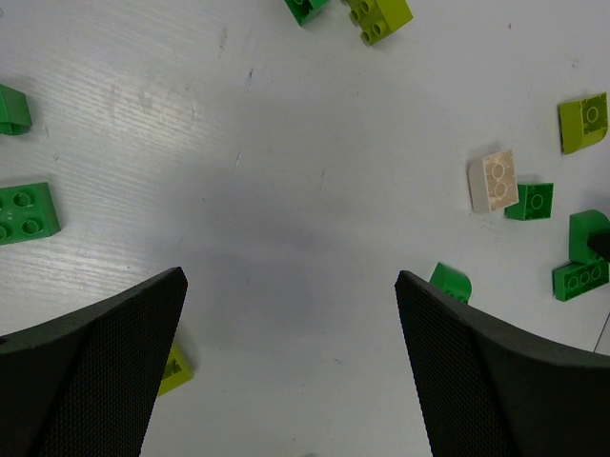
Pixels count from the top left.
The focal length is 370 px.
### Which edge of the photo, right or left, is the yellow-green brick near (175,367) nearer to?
left

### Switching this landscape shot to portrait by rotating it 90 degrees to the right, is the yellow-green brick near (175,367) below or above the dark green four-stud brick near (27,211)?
below

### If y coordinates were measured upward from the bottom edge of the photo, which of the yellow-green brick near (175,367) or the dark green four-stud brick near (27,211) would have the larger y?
the dark green four-stud brick

